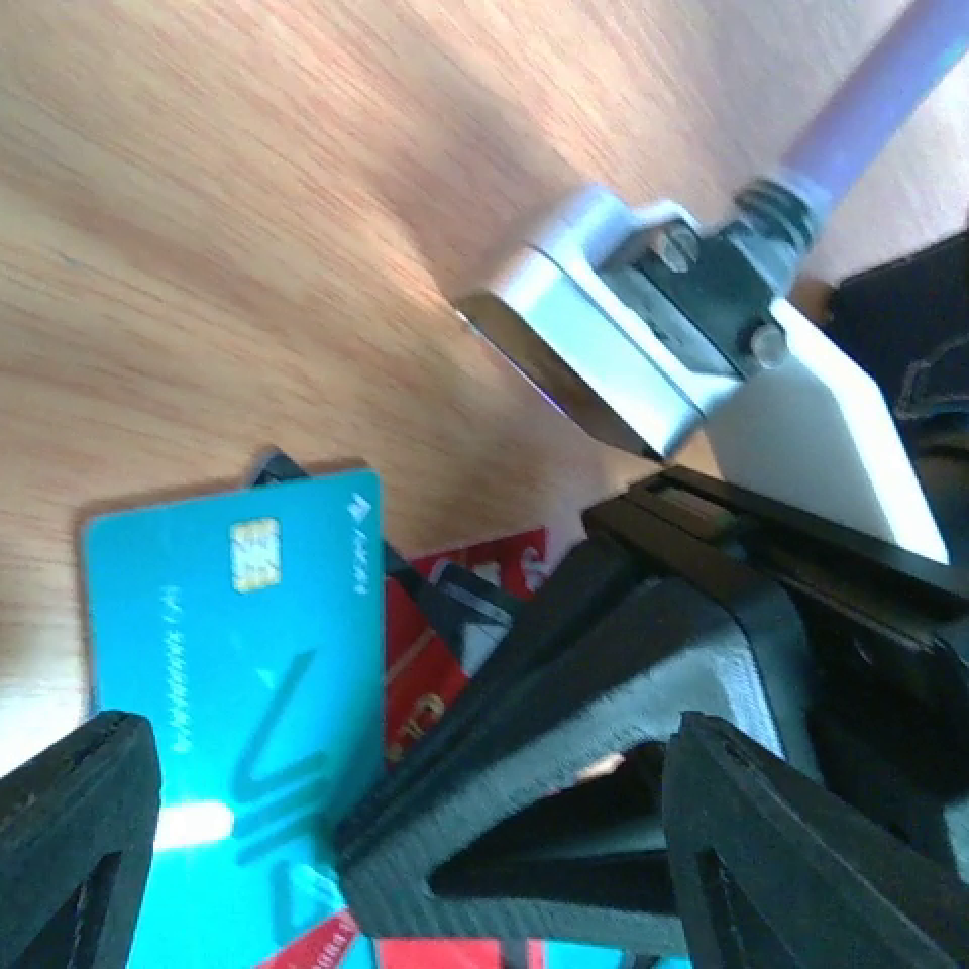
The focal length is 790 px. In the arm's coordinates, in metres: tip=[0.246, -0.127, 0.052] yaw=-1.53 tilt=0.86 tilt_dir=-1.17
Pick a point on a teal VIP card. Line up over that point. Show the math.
Teal VIP card: pixel (235, 606)
Going straight down, the gripper lands at: (213, 657)
Gap right in the image: about 0.004 m
Gap up in the image: about 0.008 m
Image right, in the arm's axes = (cos(yaw), sin(yaw)) = (cos(-1.53), sin(-1.53)) = (0.041, -0.999)
Image up, in the arm's axes = (-sin(yaw), cos(yaw)) = (0.999, 0.041)
Move = gap right * image right + gap up * image up = 0.004 * (0.041, -0.999) + 0.008 * (0.999, 0.041) = (0.008, -0.004) m
Target = tip + move = (0.246, -0.127) + (0.008, -0.004) = (0.254, -0.131) m
Length of the move = sqrt(0.008^2 + (-0.004)^2) = 0.009 m
Already lined up (within 0.02 m)? 0.009 < 0.02, so yes
